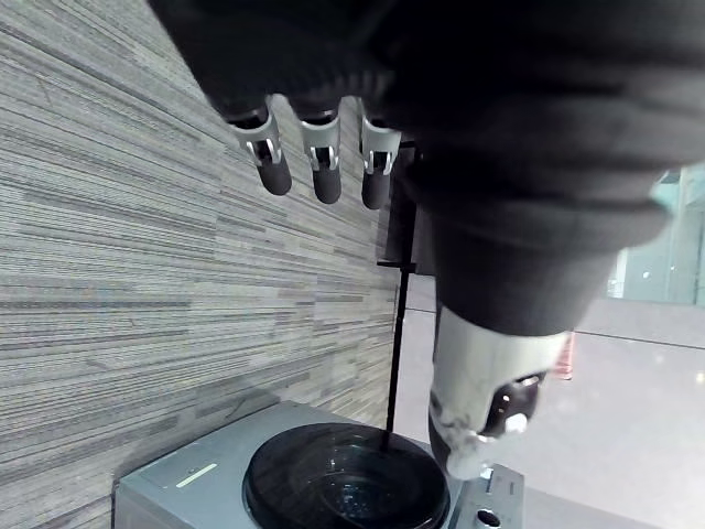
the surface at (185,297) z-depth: 814 mm
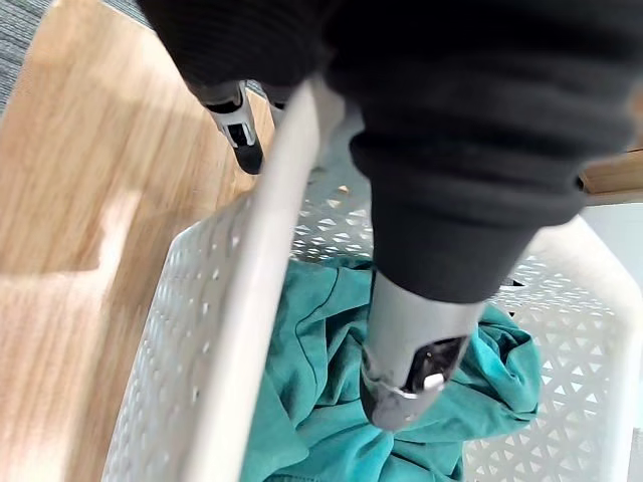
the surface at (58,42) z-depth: 155 mm
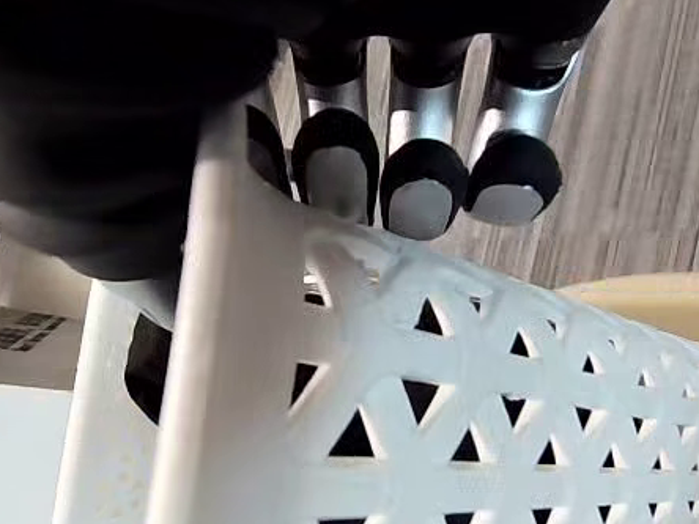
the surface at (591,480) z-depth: 109 mm
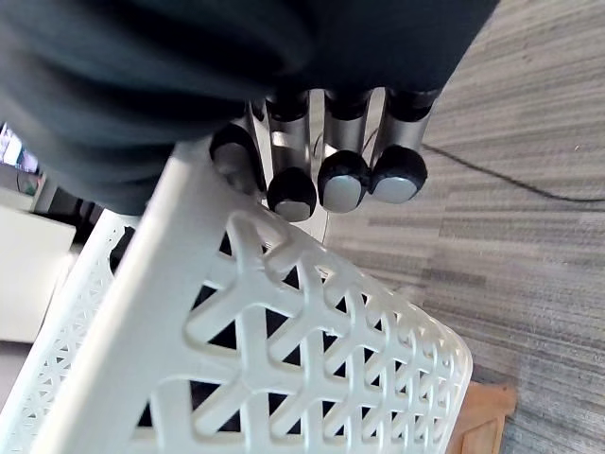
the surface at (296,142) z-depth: 101 mm
